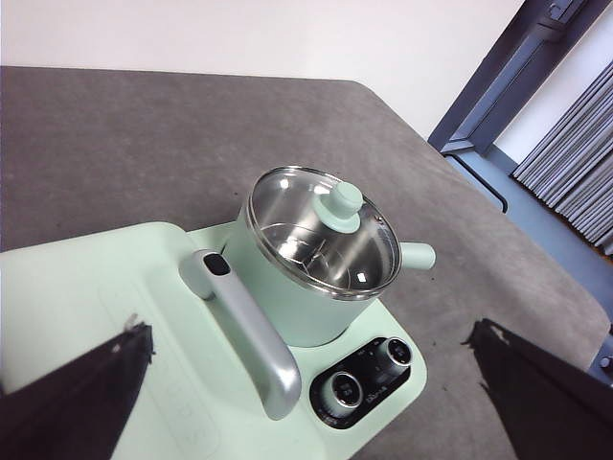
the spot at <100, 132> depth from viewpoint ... 571 mm
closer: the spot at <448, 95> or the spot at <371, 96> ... The spot at <371, 96>
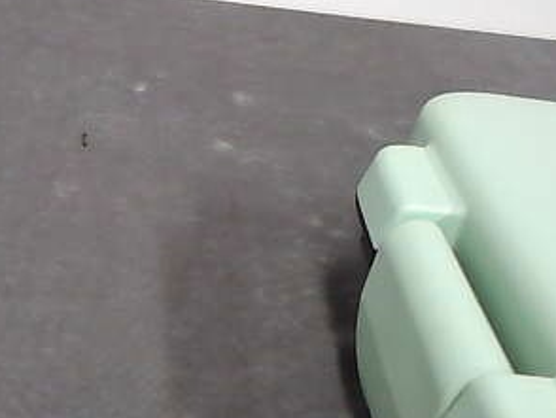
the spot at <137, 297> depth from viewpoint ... 338 mm
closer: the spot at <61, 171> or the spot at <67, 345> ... The spot at <67, 345>
